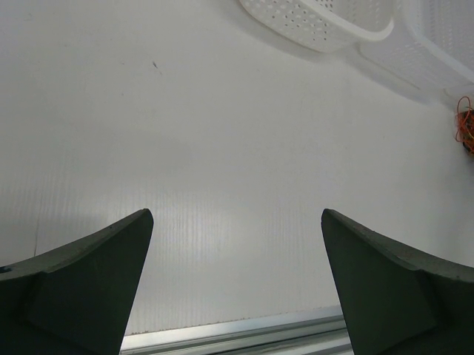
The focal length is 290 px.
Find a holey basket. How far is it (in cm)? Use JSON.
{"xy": [321, 25], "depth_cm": 34.1}
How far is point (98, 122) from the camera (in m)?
0.279
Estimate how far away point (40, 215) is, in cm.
24.9
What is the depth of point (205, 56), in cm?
34.3
